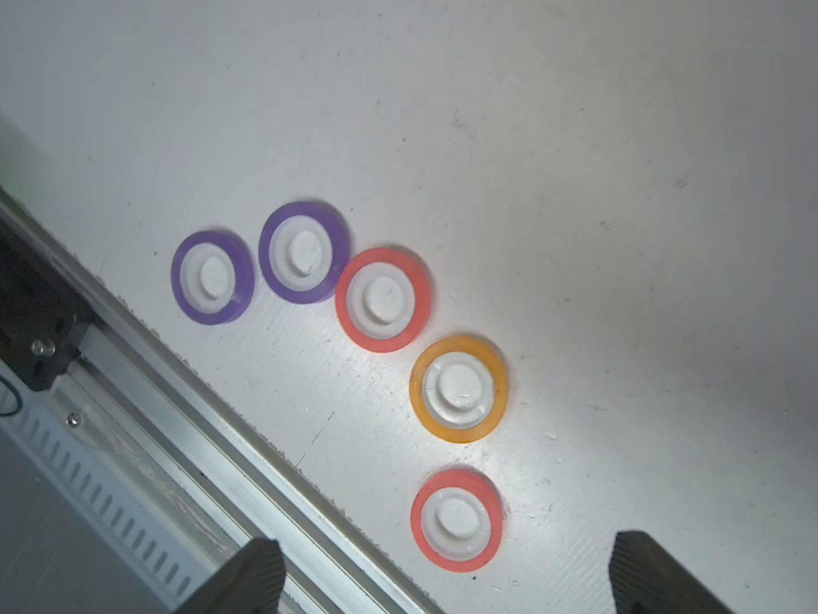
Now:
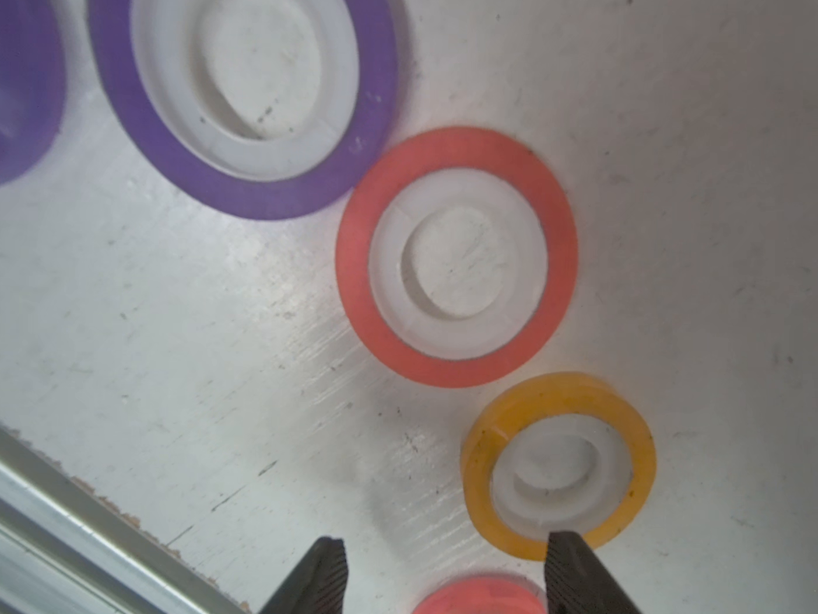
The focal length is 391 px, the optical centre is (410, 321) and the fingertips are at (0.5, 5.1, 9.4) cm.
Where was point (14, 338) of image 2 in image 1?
[239, 374]
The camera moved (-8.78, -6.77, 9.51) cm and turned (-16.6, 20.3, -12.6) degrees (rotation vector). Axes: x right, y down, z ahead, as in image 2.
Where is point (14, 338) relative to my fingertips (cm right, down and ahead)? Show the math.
In image 1: (239, 374)
Lens distortion: small
With the camera's turn undone = (239, 374) rotated by (16.6, -20.3, 12.6) degrees = (31, 189)
Shift in y = 189 - 338 = -149 px
Pixels from centre = 189 - 321 = -132 px
Depth = (focal length * move down - pixels from centre * move ahead) / shift = (391 * (-6.77) - (-132) * 9.51) / (-149) = (-2647.07 - (-1255.32)) / (-149) = -1391.75 / (-149) = 9.3 cm
Right of the camera = (x - centre x) * depth / focal length = (14 - 410) * 9.3 / 391 = -9.4 cm
Down from the camera = (y - centre y) * depth / focal length = (338 - 321) * 9.3 / 391 = 0.4 cm
From the fingertips = (right, down, depth) - fingertips = (-9.4, 0.4, 9.3) - (0.5, 5.1, 9.4) = (-9.9, -4.7, -0.1) cm
Would the fingertips close on that exact spot? no
